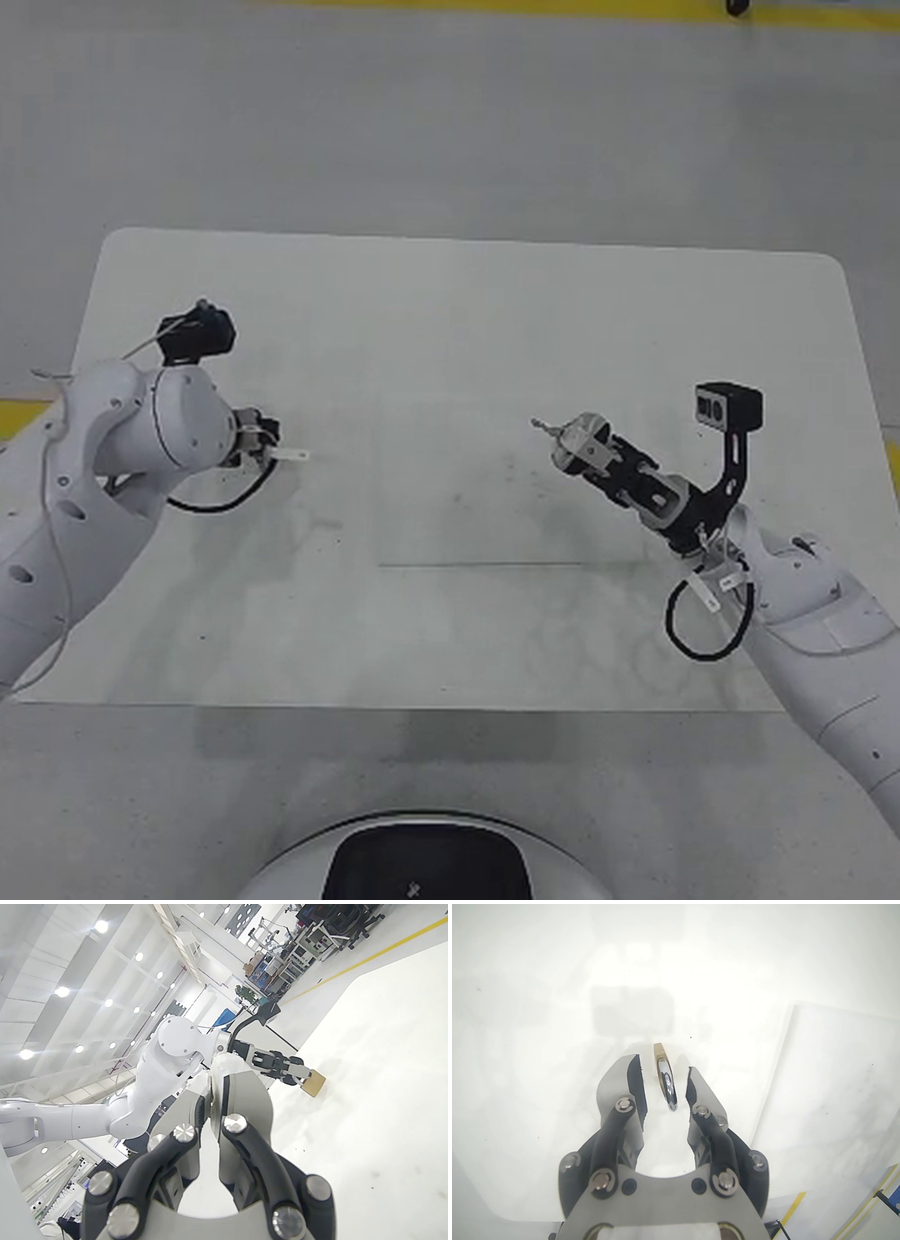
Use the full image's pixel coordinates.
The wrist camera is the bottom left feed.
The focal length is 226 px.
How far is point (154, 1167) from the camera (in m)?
0.081
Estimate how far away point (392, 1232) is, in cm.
16.7
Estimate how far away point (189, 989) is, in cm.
699.4
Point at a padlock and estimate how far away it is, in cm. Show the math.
Pixel: (315, 1084)
Opposite edges: (306, 1093), (320, 1074)
Size in the image = √((320 − 306)² + (1093 − 1074)²) = 24 px
Physical size ≈ 4.4 cm
Depth = focal length × physical size / size in the image = 226 × 4.4 / 24 = 41.4 cm
